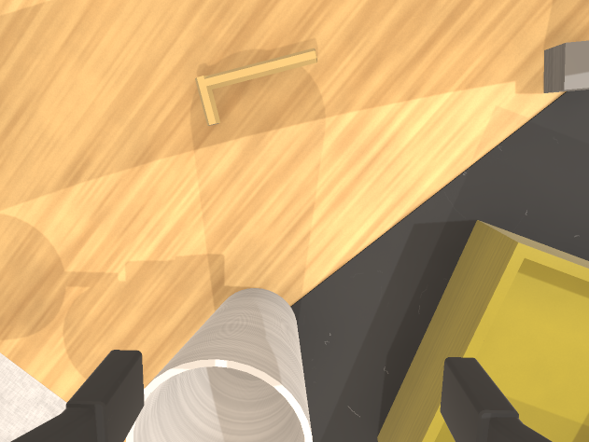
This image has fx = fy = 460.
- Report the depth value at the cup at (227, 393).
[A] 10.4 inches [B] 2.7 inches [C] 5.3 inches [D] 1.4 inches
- A
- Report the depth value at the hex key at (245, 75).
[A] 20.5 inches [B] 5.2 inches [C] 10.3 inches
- C
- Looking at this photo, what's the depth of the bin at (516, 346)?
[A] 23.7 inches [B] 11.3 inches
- B
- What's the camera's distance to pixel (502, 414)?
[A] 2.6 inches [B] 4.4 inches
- B
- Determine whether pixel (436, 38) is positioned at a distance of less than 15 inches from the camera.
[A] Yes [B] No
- A
